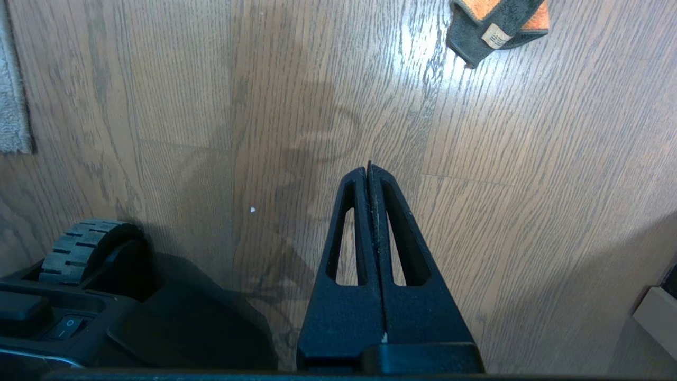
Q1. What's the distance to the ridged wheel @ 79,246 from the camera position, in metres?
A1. 0.406m

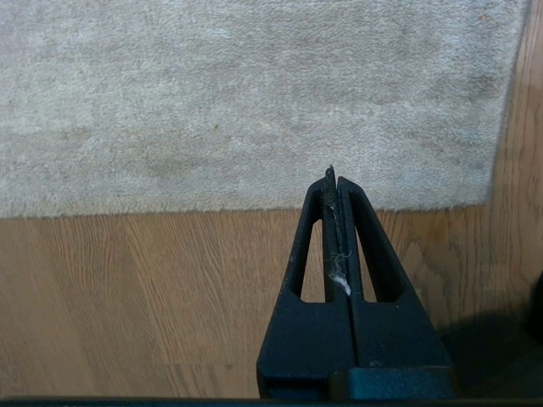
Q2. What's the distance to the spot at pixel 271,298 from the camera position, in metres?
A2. 0.555m

